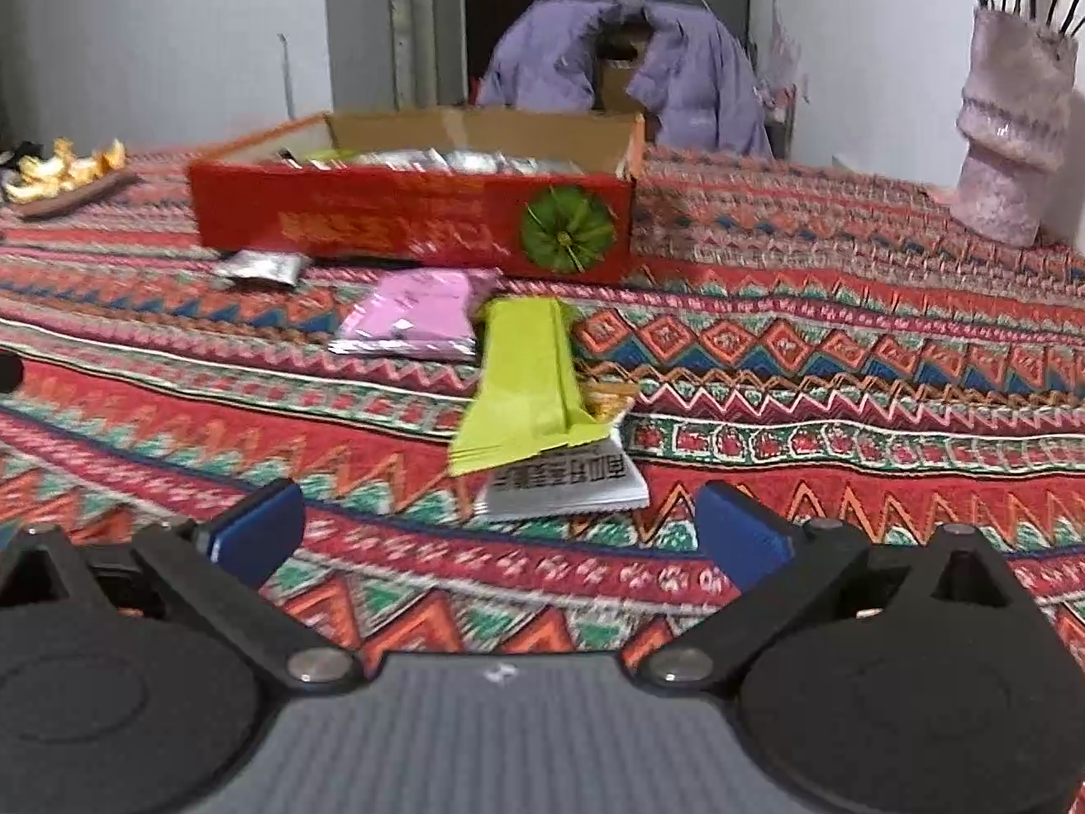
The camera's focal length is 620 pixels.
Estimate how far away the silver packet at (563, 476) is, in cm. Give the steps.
Actual span ~ 5.7 cm
Opposite edges: (482, 487), (637, 467)
Span in the image = sqrt((637 - 482)**2 + (487 - 467)**2) = 156 px
Distance from the camera = focal length * actual span / span in the image = 620 * 5.7 / 156 = 22.7 cm
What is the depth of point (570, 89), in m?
1.210
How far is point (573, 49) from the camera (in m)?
1.184
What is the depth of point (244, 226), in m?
0.414
